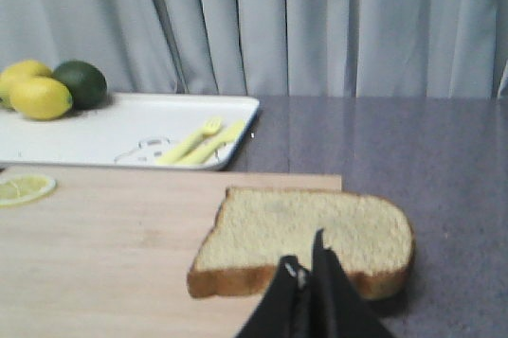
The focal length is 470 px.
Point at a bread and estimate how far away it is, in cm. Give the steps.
Location: (262, 224)
Edges: (203, 242), (413, 243)
Apparent size = sqrt((413 - 203)^2 + (243 - 242)^2) = 210 px
True size: about 14.0 cm
Distance from the camera = focal length * true size / apparent size = 470 * 14.0 / 210 = 31.3 cm
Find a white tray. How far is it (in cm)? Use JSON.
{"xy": [127, 133], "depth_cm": 60.4}
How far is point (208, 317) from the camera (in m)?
0.27
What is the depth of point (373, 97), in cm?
77.4
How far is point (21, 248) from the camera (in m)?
0.34
